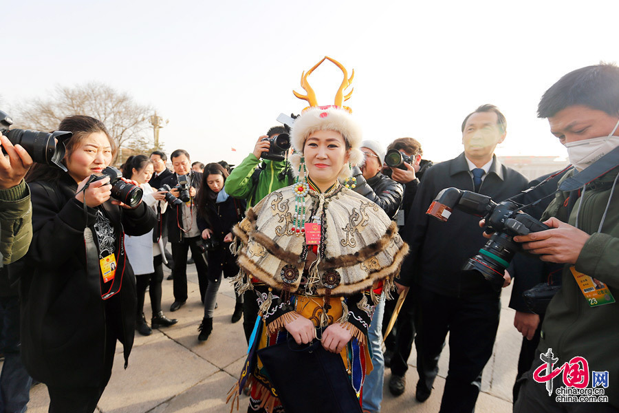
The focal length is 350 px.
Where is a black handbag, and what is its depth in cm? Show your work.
Location: (540, 297)
Opposite edges: (527, 306), (556, 285)
Size in pixels = sqrt((556 - 527)**2 + (306 - 285)**2) = 36 px
Real size ~ 11.7 cm
Distance = focal length * real size / size in pixels = 350 * 11.7 / 36 = 113.7 cm
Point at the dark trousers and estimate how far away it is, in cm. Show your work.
Location: (404, 335)
Opposite edges: (397, 375), (411, 288)
Size in pixels = sqrt((411 - 397)**2 + (375 - 288)**2) = 88 px
Real size ~ 51.0 cm
Distance = focal length * real size / size in pixels = 350 * 51.0 / 88 = 202.8 cm
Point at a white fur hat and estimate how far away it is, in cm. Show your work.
Location: (327, 124)
Opposite edges: (292, 124), (360, 141)
Size in pixels = sqrt((360 - 292)**2 + (141 - 124)**2) = 70 px
Real size ~ 26.2 cm
Distance = focal length * real size / size in pixels = 350 * 26.2 / 70 = 131.0 cm
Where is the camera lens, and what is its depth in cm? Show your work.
Location: (41, 145)
Opposite edges: (6, 133), (64, 153)
Size in pixels = sqrt((64 - 6)**2 + (153 - 133)**2) = 61 px
Real size ~ 15.3 cm
Distance = focal length * real size / size in pixels = 350 * 15.3 / 61 = 87.8 cm
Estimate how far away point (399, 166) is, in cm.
213.2
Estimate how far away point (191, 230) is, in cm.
273.0
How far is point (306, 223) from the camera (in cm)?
124.5
